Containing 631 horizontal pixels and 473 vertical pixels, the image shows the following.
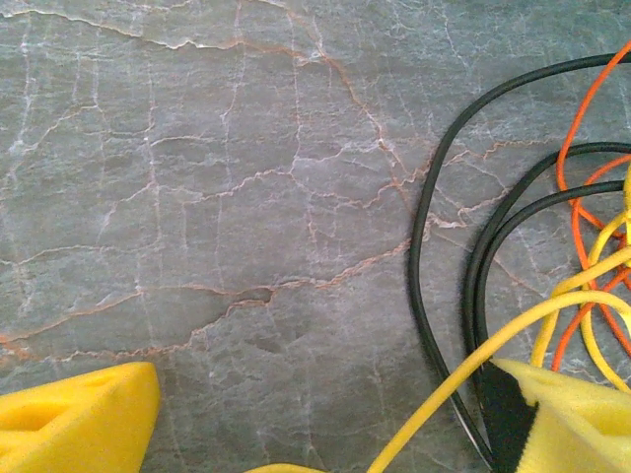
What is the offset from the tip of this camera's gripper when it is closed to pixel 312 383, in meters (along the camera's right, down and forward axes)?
(-0.001, 0.007, 0.016)

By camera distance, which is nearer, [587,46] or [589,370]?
[589,370]

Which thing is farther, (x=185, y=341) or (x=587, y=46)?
(x=587, y=46)

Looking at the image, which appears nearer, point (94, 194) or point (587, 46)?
point (94, 194)

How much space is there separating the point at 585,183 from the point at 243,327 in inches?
4.87

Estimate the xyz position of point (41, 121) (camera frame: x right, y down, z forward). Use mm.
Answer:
(-79, -34, 113)

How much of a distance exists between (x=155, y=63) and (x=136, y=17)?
1.7 cm

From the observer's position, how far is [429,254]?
4.76 inches

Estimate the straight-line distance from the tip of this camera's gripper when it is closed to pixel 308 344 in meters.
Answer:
0.019

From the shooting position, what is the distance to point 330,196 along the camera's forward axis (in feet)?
0.395

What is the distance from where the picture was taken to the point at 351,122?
4.94 inches

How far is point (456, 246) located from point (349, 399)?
57 mm

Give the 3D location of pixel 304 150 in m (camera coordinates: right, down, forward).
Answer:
(-0.002, -0.027, 0.122)

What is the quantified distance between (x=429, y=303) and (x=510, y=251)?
3.3 centimetres

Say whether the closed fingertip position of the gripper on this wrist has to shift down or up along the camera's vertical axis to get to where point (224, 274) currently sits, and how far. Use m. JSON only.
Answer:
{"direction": "up", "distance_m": 0.024}

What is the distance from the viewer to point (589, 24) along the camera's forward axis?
0.476 feet

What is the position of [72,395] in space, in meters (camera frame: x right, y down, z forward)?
(-0.046, 0.031, 0.074)

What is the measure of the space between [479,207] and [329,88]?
63mm

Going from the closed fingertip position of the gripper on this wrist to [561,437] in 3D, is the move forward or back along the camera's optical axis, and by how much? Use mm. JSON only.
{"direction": "back", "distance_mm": 31}

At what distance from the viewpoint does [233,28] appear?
0.414ft

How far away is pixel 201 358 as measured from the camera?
0.107 m

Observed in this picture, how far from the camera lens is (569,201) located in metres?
0.131

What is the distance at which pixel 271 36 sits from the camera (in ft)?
0.418

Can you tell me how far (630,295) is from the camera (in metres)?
0.127

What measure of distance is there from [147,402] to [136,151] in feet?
0.231
